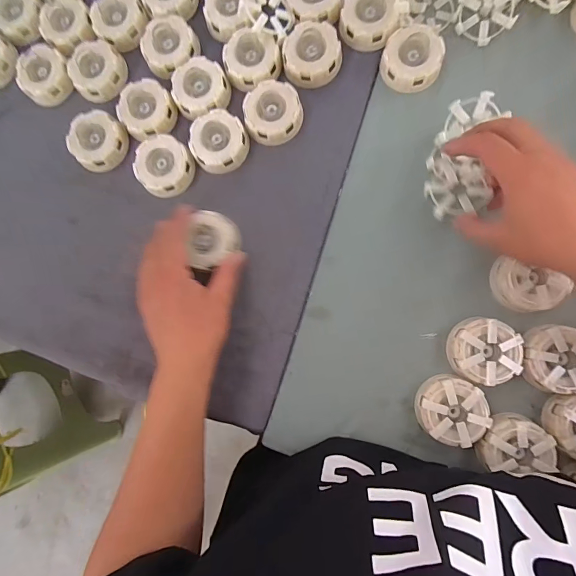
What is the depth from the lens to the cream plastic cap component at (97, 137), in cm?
39.7
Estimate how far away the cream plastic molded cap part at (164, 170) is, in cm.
38.5
